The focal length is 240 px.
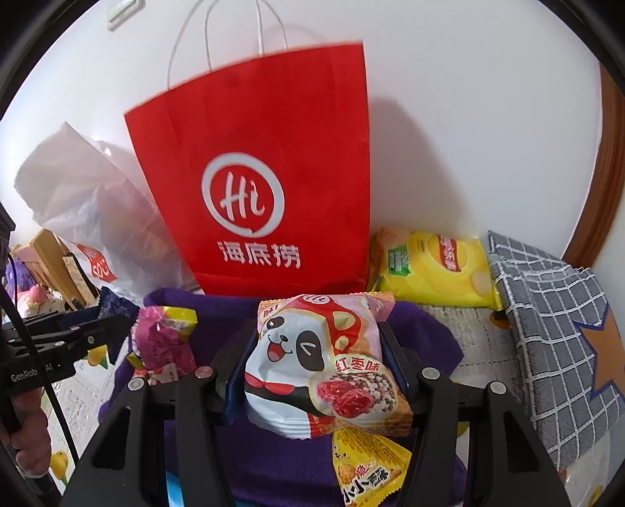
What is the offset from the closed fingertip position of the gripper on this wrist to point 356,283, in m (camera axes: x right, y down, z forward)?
(0.040, -0.017, 0.118)

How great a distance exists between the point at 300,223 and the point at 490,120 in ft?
0.92

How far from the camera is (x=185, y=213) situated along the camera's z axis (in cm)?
22.4

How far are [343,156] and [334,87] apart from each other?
52 millimetres

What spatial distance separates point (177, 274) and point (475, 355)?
0.40m

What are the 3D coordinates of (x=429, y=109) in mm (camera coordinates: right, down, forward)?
(134, -185, 220)

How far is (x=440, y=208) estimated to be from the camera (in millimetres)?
306

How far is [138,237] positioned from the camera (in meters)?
0.25

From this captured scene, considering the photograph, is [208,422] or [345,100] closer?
[208,422]

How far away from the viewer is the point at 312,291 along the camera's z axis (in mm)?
262

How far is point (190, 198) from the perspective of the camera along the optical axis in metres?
0.21

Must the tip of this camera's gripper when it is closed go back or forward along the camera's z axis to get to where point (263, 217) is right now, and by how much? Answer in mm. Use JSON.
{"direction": "forward", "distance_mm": 82}

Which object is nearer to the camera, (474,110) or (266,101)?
(266,101)

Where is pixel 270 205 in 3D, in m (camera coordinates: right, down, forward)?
(-0.041, -0.052, 0.201)

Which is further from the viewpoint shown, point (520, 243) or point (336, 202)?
point (520, 243)

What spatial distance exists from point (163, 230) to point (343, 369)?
320mm

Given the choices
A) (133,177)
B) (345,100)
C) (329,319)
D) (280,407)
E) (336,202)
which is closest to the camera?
(280,407)

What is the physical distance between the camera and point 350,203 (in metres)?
0.18

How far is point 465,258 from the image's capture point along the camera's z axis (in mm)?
273

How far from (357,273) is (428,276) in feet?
0.31

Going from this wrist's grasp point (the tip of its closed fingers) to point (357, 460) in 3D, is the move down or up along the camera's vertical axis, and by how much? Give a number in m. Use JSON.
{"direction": "down", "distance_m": 0.091}

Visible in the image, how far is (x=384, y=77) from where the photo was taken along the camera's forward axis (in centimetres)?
20.4

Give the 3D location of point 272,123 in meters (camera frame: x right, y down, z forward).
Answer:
(-0.033, -0.103, 0.150)

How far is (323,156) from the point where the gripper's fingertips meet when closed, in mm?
120

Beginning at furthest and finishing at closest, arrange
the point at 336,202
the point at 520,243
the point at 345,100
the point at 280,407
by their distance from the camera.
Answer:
the point at 520,243, the point at 336,202, the point at 345,100, the point at 280,407

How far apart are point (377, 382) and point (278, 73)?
18.1cm

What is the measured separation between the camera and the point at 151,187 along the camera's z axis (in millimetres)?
205
